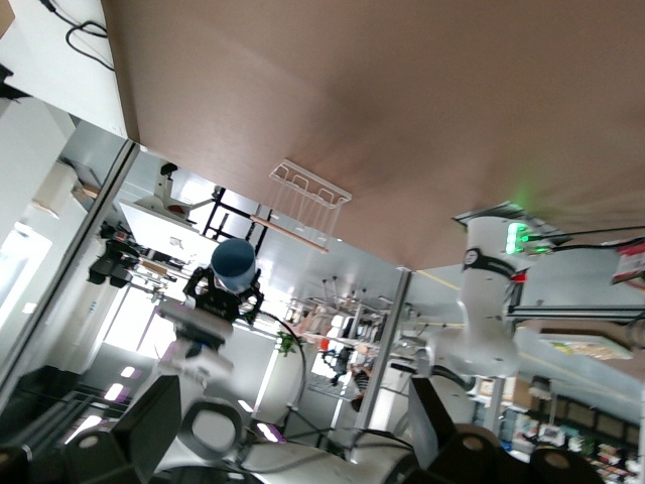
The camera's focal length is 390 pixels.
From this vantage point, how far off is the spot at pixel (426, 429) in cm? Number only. 12.2
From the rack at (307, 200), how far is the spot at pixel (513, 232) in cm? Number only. 62.3
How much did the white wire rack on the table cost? I can't tell its price from a photo.
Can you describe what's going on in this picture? The view is upside down and shows a brown tabletop with white robot arms around it in a busy workshop or lab. A white wire stand sits on the table, and one of the arms is holding something in its black gripper. Metal posts, shelves and lights fill the background.
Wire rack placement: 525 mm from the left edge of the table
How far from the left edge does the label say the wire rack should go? 525 mm
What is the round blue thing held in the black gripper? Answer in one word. Cup
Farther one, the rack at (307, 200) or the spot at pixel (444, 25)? rack at (307, 200)
